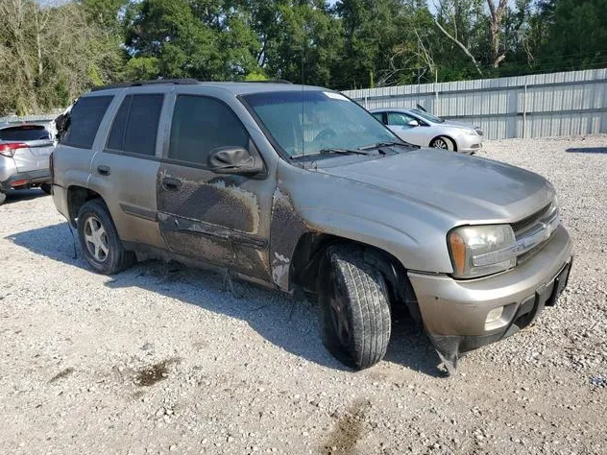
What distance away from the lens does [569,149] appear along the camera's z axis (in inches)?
572

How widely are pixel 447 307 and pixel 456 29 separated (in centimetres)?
3536

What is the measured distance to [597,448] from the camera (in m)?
2.71

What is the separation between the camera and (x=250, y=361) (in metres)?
3.75

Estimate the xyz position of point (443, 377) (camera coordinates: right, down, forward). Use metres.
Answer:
(0.87, 0.94, 3.42)

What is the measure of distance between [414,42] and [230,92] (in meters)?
33.3

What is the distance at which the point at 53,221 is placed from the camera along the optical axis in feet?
28.0

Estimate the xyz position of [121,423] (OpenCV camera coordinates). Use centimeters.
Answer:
(-104, 112, 313)

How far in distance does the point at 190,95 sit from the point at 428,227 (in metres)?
2.40

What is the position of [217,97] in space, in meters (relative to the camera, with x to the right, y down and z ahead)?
(-0.66, -1.01, 4.25)

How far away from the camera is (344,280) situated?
3.37m

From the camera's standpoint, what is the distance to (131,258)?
18.1 feet

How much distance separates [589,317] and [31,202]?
10.1m

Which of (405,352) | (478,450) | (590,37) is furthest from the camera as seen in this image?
(590,37)

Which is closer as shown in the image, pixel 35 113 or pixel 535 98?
pixel 535 98

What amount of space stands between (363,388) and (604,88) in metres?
18.4

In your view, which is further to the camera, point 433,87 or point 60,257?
point 433,87

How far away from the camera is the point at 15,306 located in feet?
16.2

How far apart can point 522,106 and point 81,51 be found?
22.5m

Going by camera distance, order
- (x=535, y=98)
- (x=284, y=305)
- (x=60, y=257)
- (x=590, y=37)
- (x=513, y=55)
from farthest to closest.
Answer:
(x=513, y=55)
(x=590, y=37)
(x=535, y=98)
(x=60, y=257)
(x=284, y=305)

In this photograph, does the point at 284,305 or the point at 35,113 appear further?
the point at 35,113

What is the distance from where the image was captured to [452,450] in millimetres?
2765

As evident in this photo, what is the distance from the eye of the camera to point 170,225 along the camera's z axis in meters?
4.49
